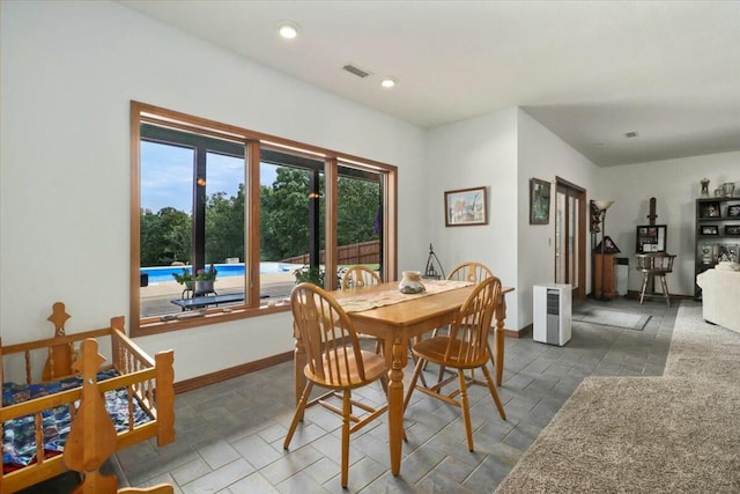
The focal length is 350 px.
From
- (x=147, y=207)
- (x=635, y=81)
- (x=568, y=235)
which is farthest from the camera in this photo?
(x=568, y=235)

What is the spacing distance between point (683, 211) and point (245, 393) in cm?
813

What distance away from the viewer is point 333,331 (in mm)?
1717

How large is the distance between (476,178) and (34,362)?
434cm

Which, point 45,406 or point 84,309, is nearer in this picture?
point 45,406

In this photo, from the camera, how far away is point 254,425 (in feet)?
7.13

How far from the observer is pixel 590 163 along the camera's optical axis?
22.2 ft

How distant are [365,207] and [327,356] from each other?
285 cm

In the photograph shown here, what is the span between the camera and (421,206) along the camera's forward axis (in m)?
4.86

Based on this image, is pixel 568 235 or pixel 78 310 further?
pixel 568 235

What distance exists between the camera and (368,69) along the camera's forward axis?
3168 mm

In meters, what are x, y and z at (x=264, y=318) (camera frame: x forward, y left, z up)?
(3.15, 0.96, -0.65)

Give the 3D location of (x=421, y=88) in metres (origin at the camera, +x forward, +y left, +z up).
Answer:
(3.55, -0.52, 1.61)

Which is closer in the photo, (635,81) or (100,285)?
(100,285)

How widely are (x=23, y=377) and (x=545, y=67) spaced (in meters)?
4.40

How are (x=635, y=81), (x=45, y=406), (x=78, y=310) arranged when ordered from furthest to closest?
(x=635, y=81) > (x=78, y=310) > (x=45, y=406)

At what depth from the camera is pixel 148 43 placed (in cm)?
244

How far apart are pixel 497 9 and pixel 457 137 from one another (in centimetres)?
229

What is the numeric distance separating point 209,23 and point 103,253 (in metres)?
1.77

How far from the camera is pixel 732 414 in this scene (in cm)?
228

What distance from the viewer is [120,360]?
214 centimetres

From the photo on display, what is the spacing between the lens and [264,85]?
10.1 ft

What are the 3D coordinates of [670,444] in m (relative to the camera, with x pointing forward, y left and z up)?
(1.95, -1.68, -1.11)
